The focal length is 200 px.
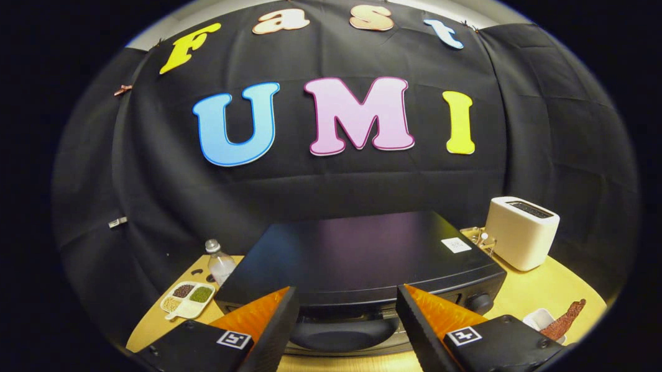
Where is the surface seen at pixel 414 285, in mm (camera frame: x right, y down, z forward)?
(79, 107, 158)

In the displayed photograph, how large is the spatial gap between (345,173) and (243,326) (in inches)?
24.13

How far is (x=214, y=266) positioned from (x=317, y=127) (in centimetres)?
53.2

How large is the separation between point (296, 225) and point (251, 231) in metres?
0.421

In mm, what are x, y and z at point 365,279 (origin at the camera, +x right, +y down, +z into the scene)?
(34, 107, 182)

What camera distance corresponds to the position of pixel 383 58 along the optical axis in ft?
1.939

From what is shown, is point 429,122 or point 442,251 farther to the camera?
point 429,122

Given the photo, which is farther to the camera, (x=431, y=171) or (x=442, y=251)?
(x=431, y=171)

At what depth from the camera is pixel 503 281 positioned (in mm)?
140

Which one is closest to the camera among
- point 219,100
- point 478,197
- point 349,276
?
point 349,276

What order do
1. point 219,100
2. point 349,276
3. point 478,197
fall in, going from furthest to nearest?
point 478,197
point 219,100
point 349,276

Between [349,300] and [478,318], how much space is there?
0.385 ft

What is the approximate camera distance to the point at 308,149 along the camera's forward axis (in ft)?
2.120

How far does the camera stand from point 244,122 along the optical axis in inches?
24.14

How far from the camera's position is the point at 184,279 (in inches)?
16.26

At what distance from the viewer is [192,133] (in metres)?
0.601

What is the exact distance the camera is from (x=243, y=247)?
2.255 feet

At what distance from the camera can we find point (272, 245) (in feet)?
0.909

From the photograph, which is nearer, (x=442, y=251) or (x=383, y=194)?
(x=442, y=251)

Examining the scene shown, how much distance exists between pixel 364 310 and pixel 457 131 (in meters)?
0.788

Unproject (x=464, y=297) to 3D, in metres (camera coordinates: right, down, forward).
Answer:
(0.136, 0.127, 0.144)

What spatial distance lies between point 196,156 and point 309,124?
427 millimetres

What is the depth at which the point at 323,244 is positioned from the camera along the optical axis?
26.9 cm
